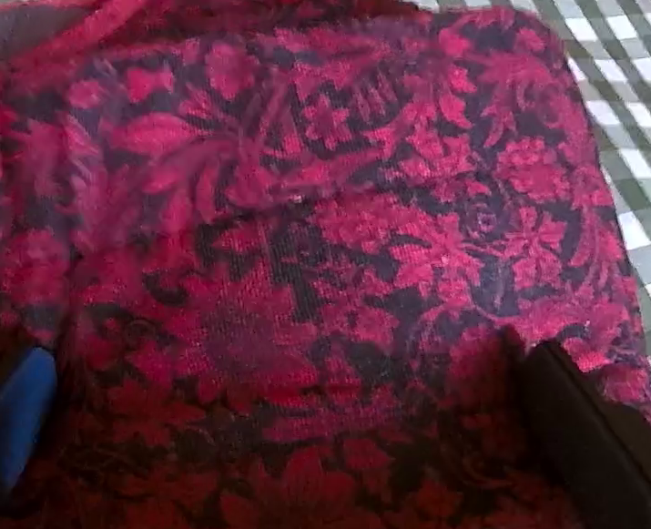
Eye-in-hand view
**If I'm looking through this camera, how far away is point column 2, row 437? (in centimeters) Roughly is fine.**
Approximately 8 centimeters.

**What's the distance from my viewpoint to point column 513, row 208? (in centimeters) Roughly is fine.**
Depth: 13 centimeters.

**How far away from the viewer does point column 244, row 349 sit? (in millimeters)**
The depth is 113 millimeters.

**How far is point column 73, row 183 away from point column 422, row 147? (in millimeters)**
Roughly 82 millimeters.

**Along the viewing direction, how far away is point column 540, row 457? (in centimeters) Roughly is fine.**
Close to 11 centimeters.

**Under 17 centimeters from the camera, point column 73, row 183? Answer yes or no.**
yes

